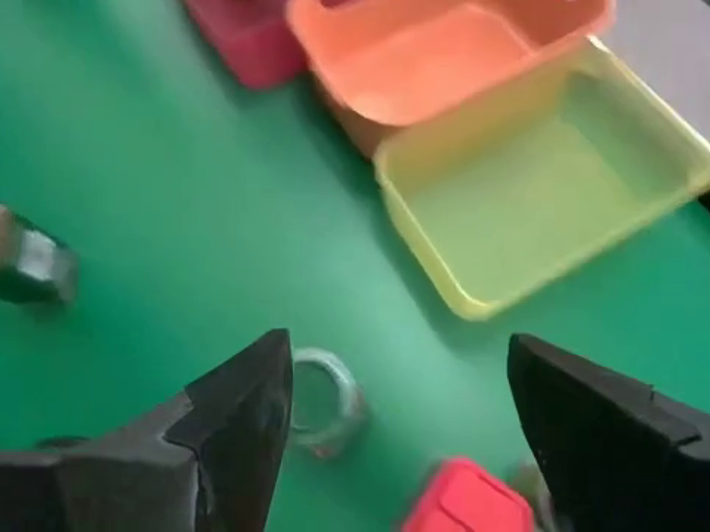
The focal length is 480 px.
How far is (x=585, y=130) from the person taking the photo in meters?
0.371

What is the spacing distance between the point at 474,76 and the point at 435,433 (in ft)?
0.945

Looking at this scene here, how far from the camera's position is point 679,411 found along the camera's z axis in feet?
0.226

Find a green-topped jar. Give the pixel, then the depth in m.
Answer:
(321, 396), 0.216 m

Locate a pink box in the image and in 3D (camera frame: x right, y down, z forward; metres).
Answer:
[472,500], at (0.054, 0.108, 0.220)

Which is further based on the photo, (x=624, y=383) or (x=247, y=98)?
(x=247, y=98)

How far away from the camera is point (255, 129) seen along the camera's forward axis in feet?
1.327

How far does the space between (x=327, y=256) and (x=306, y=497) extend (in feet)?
0.533

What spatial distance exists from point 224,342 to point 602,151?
31.3 cm

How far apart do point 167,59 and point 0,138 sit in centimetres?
15.7

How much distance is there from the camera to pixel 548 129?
1.240 ft

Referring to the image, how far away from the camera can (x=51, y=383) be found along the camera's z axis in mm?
334

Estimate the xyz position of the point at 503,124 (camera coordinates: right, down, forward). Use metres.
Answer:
(0.110, -0.104, 0.357)

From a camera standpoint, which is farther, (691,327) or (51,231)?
(51,231)

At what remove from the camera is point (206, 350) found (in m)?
0.337

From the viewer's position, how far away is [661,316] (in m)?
0.327

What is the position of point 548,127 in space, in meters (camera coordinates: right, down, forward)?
(0.152, -0.109, 0.378)

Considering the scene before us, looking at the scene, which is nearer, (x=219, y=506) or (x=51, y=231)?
(x=219, y=506)

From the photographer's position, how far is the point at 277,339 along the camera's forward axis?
10.0 centimetres
